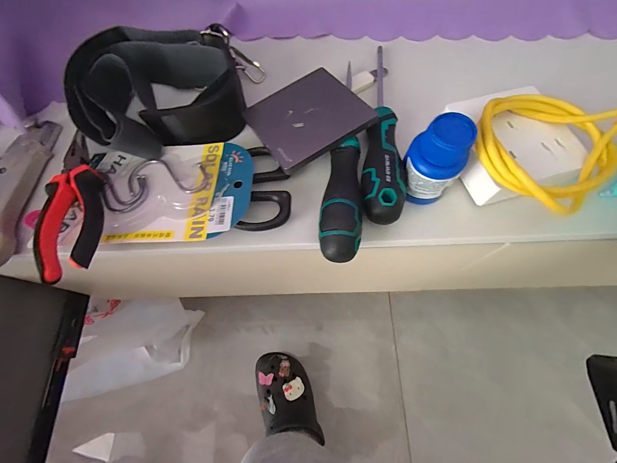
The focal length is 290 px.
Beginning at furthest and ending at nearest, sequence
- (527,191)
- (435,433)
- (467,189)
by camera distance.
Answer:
1. (435,433)
2. (467,189)
3. (527,191)

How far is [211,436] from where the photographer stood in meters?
0.596

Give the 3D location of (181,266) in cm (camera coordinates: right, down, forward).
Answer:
(-17.4, 4.7, 39.0)

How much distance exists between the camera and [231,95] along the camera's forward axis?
247 mm

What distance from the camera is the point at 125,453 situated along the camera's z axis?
25.49 inches

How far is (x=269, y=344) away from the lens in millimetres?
656

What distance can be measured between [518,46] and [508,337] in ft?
1.958

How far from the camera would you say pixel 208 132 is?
0.262m

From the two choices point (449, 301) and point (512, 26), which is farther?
point (449, 301)

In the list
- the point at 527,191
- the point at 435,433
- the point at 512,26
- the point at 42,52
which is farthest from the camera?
the point at 435,433

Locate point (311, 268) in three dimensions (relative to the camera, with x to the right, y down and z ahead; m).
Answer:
(0.004, 0.061, 0.478)

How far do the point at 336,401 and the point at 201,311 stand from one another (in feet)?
1.158

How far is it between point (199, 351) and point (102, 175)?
0.500 m

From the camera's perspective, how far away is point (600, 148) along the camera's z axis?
0.226 metres

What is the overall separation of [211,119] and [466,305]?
66.5 cm

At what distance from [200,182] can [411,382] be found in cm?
60.9

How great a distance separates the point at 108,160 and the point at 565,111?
39.3 centimetres

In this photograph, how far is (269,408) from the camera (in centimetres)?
52.6

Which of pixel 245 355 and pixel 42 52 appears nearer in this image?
pixel 42 52

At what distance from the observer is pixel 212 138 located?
27.1 centimetres

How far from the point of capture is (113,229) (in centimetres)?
22.8

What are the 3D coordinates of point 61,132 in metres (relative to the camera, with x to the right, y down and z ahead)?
(-0.252, -0.101, 0.287)

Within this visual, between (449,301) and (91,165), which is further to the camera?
(449,301)
